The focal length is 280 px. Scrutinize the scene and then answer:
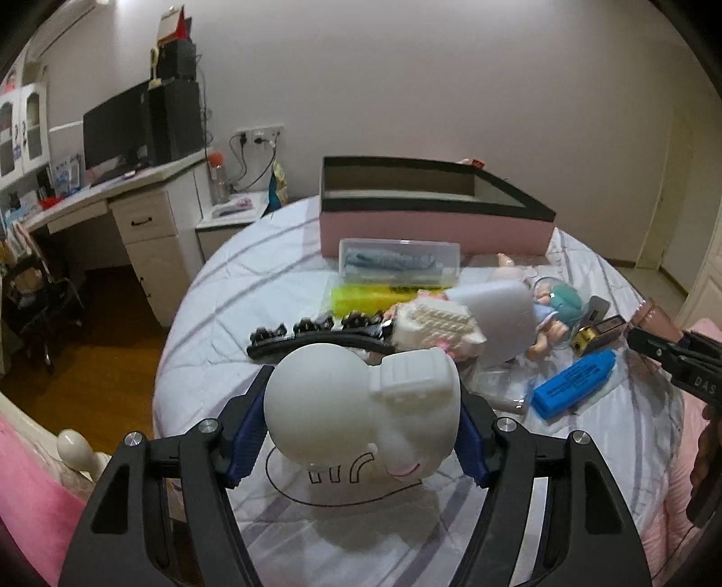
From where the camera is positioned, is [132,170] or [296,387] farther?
[132,170]

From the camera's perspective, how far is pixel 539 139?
121.7 cm

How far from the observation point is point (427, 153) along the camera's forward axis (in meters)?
1.290

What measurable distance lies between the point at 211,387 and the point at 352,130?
136.6 centimetres

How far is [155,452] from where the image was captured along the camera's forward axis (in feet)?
0.191

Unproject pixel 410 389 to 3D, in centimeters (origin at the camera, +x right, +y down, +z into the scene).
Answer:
(1.7, 2.7, 7.9)

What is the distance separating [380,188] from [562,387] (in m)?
0.405

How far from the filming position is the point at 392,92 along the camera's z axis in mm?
1077

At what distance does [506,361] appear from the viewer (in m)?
0.162

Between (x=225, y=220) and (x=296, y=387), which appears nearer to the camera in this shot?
(x=296, y=387)

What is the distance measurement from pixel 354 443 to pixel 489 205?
0.867ft

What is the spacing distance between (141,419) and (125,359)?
15.35 inches

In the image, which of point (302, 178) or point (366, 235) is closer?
point (366, 235)

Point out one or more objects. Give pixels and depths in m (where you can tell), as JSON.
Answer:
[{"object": "office chair", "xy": [36, 294]}, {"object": "white figurine", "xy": [363, 413], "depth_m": 0.079}, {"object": "black monitor", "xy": [115, 131]}, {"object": "white desk", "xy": [136, 199], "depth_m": 0.748}]

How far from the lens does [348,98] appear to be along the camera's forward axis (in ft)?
3.560

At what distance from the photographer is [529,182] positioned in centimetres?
140.0

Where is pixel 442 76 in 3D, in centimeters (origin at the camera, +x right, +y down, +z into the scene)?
(44.6, -111.5, 101.8)

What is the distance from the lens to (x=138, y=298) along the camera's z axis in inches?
52.22
